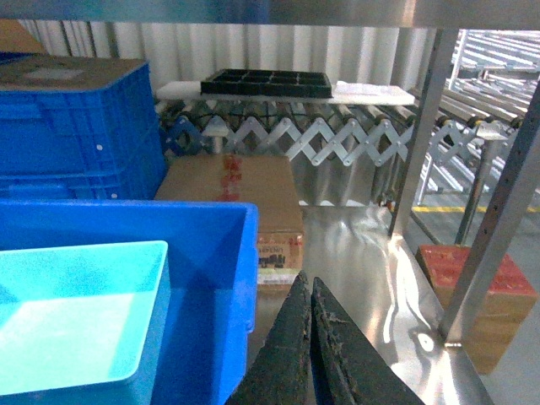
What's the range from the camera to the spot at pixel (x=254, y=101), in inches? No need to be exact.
50 inches
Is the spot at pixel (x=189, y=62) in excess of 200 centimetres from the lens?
No
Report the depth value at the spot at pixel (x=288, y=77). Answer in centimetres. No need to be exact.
141 centimetres
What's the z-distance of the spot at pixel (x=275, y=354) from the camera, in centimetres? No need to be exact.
7 centimetres
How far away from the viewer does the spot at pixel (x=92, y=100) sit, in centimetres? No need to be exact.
62 centimetres
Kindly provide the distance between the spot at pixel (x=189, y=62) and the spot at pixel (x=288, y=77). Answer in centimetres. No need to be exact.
60 centimetres
